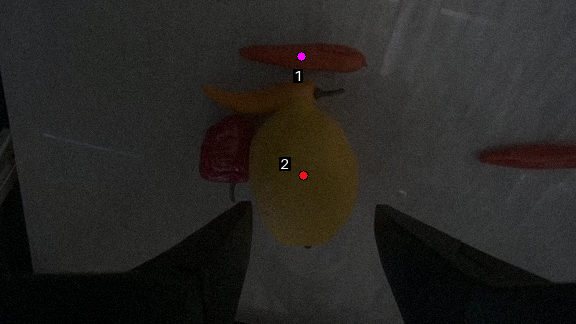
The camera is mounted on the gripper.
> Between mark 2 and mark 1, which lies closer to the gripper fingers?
mark 2
